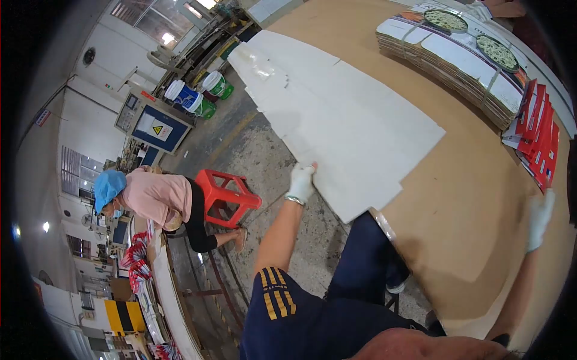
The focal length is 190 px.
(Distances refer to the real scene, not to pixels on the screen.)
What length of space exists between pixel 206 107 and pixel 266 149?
1571 millimetres

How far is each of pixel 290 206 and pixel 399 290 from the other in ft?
2.008

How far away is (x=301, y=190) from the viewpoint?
0.480 metres

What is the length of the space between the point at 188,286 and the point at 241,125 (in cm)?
218.7

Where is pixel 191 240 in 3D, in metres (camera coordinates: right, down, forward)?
(-0.828, 0.451, 1.195)

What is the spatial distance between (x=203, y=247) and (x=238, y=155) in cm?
103.7

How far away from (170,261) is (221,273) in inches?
31.20

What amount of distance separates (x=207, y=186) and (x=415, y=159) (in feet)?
4.169

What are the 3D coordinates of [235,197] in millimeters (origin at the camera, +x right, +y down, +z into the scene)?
(-496, 128, 1384)

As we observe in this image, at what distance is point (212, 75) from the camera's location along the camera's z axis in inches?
89.19

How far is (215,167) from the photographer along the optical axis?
2049mm

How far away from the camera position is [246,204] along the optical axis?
1.487 meters

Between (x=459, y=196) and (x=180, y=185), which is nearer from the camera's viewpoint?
(x=459, y=196)

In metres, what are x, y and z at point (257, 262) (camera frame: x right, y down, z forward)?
(-0.090, 0.175, 0.365)

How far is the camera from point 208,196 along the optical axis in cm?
119.9

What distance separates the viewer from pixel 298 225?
17.71 inches

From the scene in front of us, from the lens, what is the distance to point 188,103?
225.9 centimetres

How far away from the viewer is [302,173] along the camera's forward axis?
0.495 metres

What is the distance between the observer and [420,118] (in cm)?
40.7
